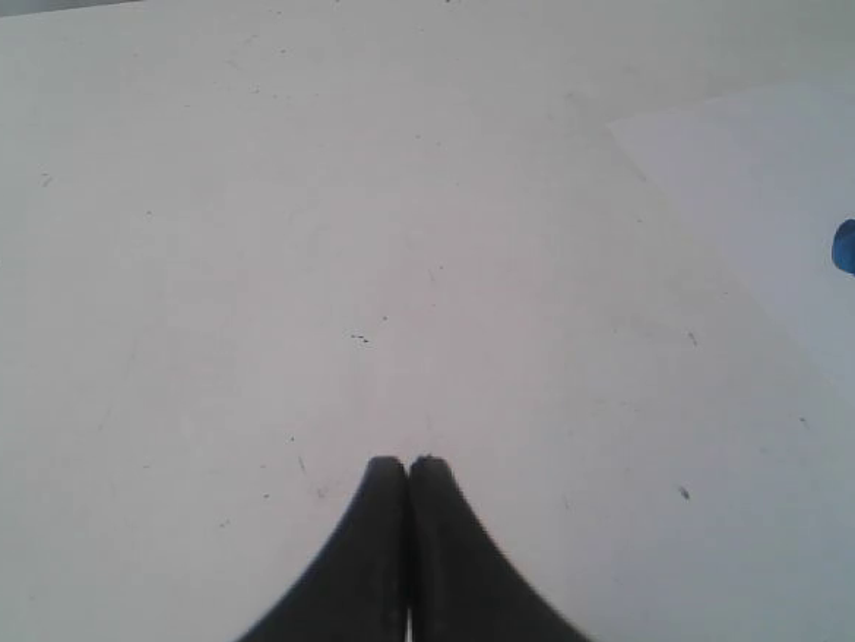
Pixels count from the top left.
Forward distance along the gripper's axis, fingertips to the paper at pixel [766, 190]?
approx. 24.4 cm
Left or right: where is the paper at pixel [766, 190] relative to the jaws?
right
